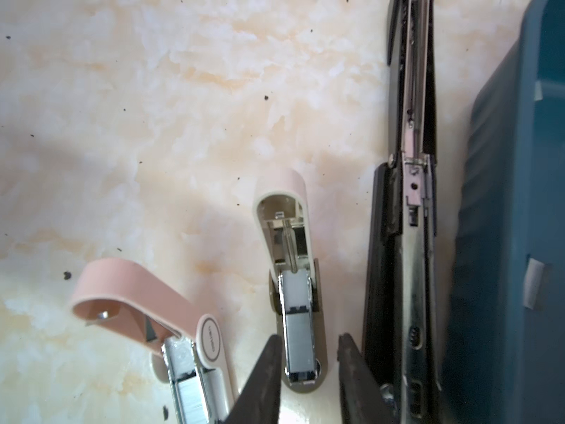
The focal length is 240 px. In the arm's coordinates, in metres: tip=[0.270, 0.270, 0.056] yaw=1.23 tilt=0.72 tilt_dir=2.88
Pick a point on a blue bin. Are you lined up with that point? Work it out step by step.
Blue bin: at (554, 363)
Where the gripper would land, going straight down: (309, 331)
Offset right in the picture ≈ 0.131 m
Offset up in the picture ≈ -0.017 m
Picture right, in the arm's axes = (cos(yaw), sin(yaw)) = (cos(1.23), sin(1.23)) = (0.334, 0.942)
Picture up, in the arm's axes = (-sin(yaw), cos(yaw)) = (-0.942, 0.334)
Move = offset right × picture right + offset up × picture up = 0.131 × (0.334, 0.942) + (-0.017) × (-0.942, 0.334) = (0.060, 0.118) m
New position = tip + move = (0.270, 0.270) + (0.060, 0.118) = (0.330, 0.388) m
Distance to move = √(0.060² + 0.118²) = 0.132 m
Lined up (within 0.02 m)? 0.132 ≥ 0.02, so no
